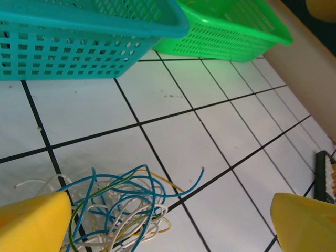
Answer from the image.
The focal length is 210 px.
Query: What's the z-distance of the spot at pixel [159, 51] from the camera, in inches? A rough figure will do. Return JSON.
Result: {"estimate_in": 13}
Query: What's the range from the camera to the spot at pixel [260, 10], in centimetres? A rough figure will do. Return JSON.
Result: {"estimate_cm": 50}
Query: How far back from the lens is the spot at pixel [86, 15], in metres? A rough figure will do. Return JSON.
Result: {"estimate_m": 0.14}
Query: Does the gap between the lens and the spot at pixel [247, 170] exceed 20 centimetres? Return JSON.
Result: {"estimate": true}
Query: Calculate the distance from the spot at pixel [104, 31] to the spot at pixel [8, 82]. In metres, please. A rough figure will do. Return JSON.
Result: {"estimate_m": 0.12}
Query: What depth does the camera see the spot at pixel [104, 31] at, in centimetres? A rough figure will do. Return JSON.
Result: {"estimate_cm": 15}
